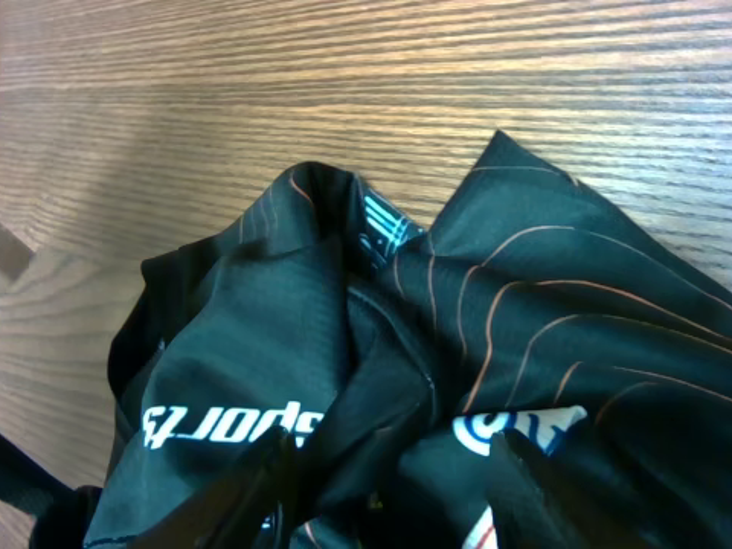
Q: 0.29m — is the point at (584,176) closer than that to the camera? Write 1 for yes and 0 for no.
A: 1
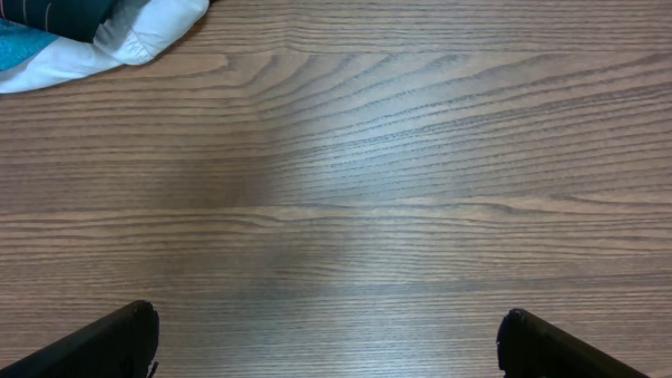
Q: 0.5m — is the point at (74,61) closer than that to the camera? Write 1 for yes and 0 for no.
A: 1
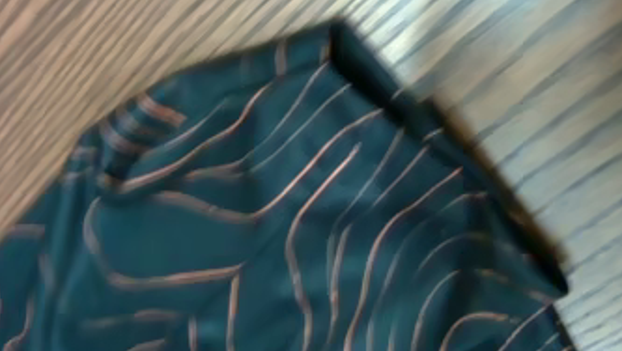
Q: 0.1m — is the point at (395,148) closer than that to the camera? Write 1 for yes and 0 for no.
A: 0
